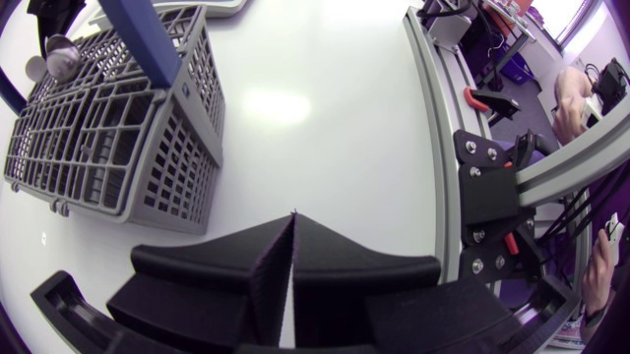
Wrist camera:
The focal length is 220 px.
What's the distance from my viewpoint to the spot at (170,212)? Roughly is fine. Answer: ~0.12 m
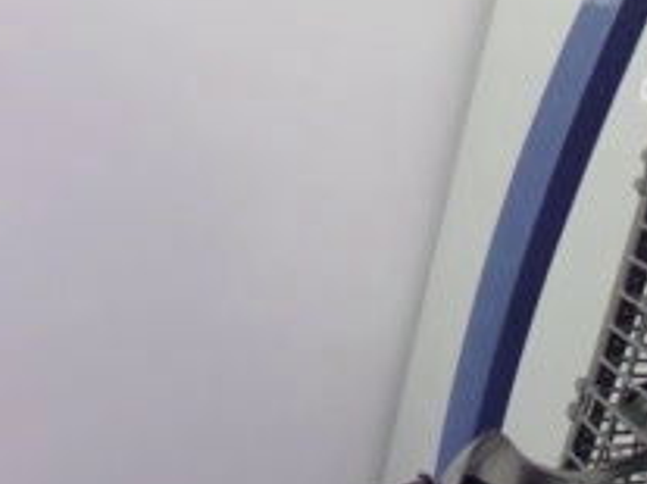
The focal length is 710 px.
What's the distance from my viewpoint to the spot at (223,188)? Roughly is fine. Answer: ~0.67 m
